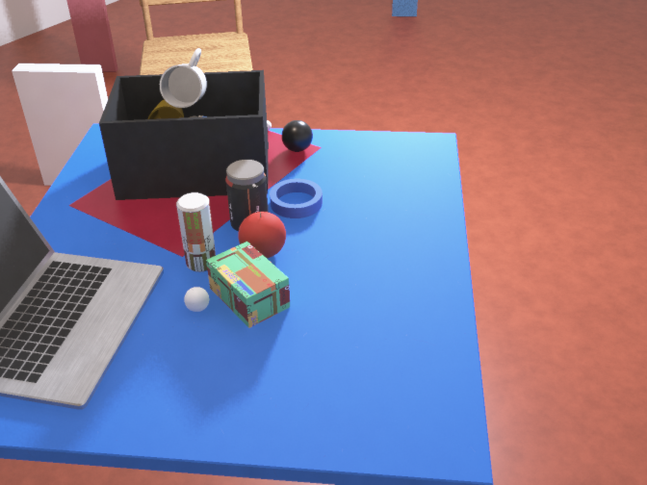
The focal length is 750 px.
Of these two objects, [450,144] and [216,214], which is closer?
[216,214]

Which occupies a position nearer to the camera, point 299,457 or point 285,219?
point 299,457

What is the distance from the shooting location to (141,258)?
1312mm

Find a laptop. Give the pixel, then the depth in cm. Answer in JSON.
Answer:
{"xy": [9, 300], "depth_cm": 119.4}

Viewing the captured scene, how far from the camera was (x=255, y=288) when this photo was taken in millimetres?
1150

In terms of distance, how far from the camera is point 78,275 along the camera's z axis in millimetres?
1256

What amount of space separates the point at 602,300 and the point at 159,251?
1697 mm

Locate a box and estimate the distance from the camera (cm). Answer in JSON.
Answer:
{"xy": [248, 284], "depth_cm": 115.8}

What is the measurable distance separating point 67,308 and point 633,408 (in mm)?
1640

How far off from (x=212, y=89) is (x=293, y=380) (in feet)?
2.33

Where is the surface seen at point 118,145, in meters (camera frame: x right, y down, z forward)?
(-0.382, -0.181, 1.382)

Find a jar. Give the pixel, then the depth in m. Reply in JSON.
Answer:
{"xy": [245, 191], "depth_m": 1.301}

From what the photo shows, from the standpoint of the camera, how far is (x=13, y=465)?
2.00 meters

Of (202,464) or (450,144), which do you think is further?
(450,144)

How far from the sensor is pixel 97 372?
1082mm

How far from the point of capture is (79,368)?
3.575ft

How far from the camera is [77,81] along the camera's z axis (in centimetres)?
278.1

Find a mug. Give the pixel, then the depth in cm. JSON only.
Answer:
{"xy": [183, 83], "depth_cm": 150.5}

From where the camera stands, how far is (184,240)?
1.24 m

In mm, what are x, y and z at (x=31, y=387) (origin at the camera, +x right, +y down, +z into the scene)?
(-420, 208, 1061)

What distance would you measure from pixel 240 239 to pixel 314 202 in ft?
0.62
